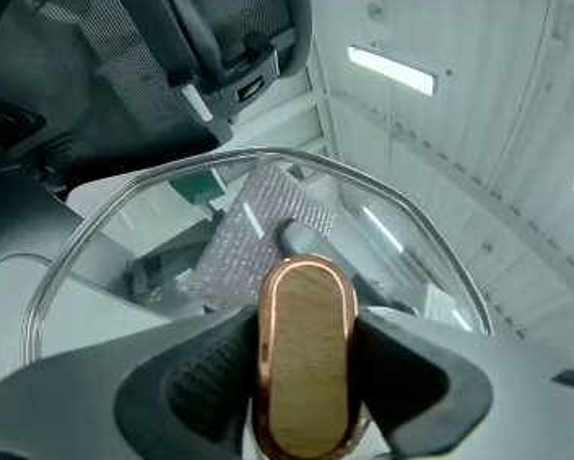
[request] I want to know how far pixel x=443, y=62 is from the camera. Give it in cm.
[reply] Pixel x=443, y=62 sits 157 centimetres from the camera.
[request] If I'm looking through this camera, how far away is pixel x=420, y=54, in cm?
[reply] The distance between the lens and pixel x=420, y=54 is 171 centimetres.
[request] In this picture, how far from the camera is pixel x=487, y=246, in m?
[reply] Along the camera's viewing axis, pixel x=487, y=246 is 2.42 metres out.
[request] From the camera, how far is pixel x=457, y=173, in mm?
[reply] Measured from the camera, pixel x=457, y=173 is 2245 millimetres away.
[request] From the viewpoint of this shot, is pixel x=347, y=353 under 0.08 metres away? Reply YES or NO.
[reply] NO
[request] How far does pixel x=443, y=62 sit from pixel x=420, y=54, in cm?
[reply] Between pixel x=420, y=54 and pixel x=443, y=62, the distance is 26 centimetres.
